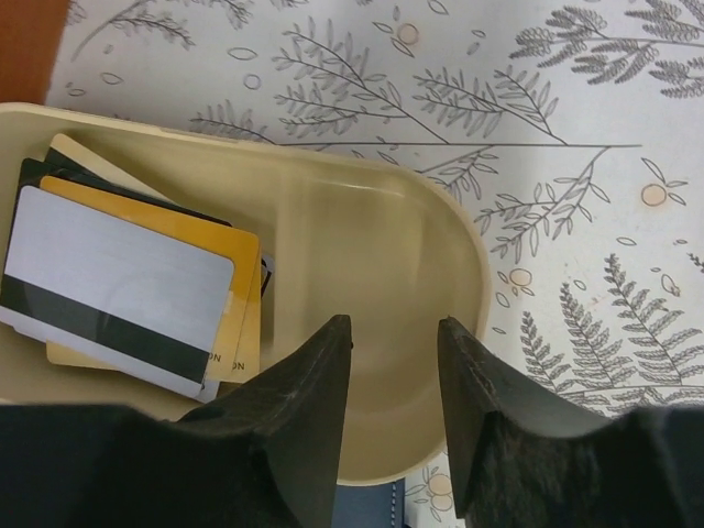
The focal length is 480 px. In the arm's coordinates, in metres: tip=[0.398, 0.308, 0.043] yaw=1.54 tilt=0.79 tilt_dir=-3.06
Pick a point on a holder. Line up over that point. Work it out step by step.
Holder: pixel (371, 507)
Where the gripper would land: (405, 308)
Offset right in the image ~ -0.012 m
Offset up in the image ~ -0.072 m
Image right, in the arm's axes = (cos(yaw), sin(yaw)) = (cos(1.54), sin(1.54)) = (0.031, 1.000)
Image up, in the arm's axes = (-sin(yaw), cos(yaw)) = (-1.000, 0.031)
Move = offset right * image right + offset up * image up = -0.012 * (0.031, 1.000) + (-0.072) * (-1.000, 0.031) = (0.072, -0.014) m
New position = tip + move = (0.398, 0.308) + (0.072, -0.014) = (0.470, 0.294) m
Length of the move = sqrt(0.072**2 + (-0.014)**2) = 0.073 m
Lined up before the move (within 0.02 m)? 0.073 >= 0.02, so no
